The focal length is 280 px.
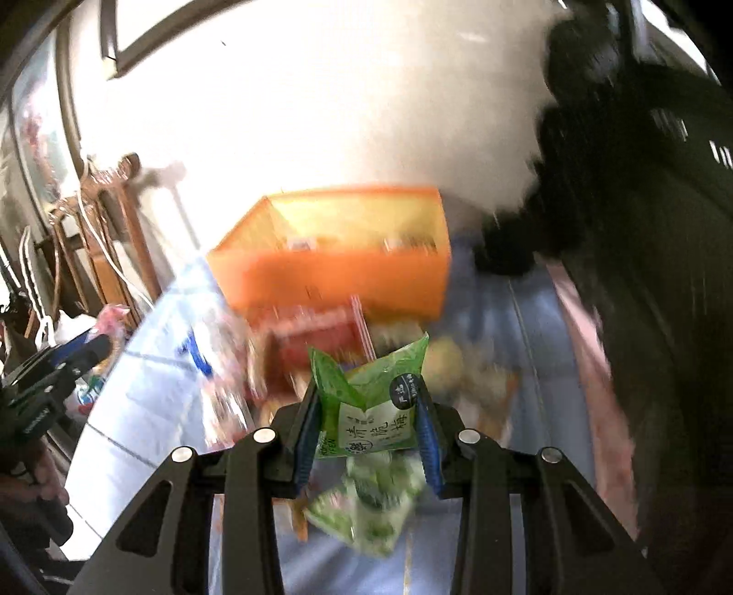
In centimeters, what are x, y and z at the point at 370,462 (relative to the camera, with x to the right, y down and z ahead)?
(0.2, 14.9, 24.8)

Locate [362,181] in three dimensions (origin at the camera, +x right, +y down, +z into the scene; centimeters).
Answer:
(-1.1, -23.3, 47.6)

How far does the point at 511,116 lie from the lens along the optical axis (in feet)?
1.093

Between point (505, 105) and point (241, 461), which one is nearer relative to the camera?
point (241, 461)

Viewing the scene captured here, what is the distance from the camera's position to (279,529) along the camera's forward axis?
0.209 metres

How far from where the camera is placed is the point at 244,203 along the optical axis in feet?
1.779

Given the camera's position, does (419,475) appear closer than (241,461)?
No

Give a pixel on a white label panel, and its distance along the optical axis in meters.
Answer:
[371,412], 0.106 meters

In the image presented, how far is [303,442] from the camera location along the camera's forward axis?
0.076 metres

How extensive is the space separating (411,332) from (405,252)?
0.307ft

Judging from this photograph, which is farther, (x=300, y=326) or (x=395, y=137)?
(x=395, y=137)

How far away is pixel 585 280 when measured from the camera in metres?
0.338

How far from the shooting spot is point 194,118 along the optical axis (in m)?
0.398

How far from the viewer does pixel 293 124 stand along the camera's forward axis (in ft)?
1.340

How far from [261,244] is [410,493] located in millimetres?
458

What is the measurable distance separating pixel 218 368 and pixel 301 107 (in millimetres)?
430

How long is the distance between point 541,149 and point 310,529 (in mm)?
541

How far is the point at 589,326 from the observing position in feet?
1.084
